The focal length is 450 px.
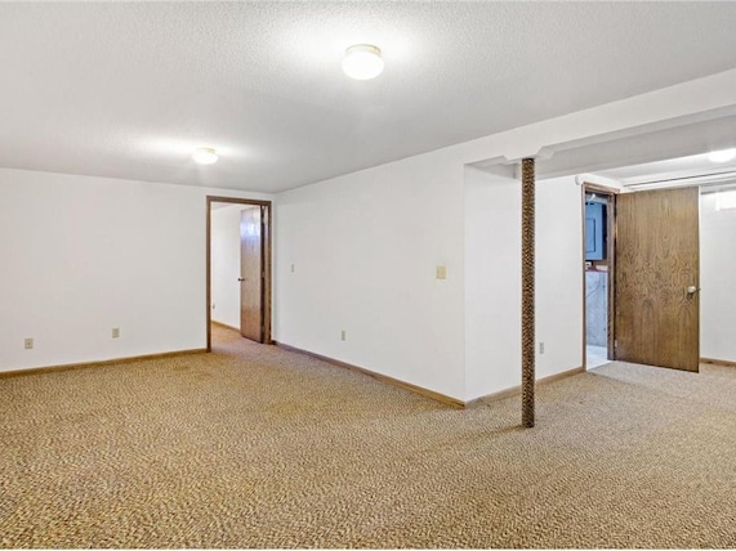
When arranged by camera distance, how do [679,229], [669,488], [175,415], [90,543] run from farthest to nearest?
[679,229], [175,415], [669,488], [90,543]

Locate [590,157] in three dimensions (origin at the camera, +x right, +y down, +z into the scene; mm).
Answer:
(1807, -956, 3628)

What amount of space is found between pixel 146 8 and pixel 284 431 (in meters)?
2.58

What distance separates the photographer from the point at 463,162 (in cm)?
367

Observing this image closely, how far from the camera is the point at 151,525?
6.72 feet

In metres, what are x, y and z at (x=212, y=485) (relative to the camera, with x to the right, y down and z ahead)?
(-0.83, 1.12, 2.41)

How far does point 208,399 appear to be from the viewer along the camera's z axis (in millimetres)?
3905

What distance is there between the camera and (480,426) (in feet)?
10.7

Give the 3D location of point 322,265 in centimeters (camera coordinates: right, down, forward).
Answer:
(-54, -12, 544)

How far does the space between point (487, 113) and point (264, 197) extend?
406cm

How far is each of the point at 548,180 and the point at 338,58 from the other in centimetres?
314

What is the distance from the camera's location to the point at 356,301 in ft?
16.1

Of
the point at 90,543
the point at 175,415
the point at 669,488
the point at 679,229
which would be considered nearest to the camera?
the point at 90,543

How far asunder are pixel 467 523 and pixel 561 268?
3298 mm

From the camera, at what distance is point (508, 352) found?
4.07 m

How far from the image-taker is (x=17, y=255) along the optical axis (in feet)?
15.3

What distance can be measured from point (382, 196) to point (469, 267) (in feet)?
4.21

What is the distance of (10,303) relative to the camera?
4654 millimetres

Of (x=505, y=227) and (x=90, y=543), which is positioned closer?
(x=90, y=543)

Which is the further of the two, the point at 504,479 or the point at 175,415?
the point at 175,415

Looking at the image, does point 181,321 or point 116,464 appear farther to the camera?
point 181,321

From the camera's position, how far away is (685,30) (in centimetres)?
185

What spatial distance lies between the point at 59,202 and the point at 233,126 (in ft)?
9.53
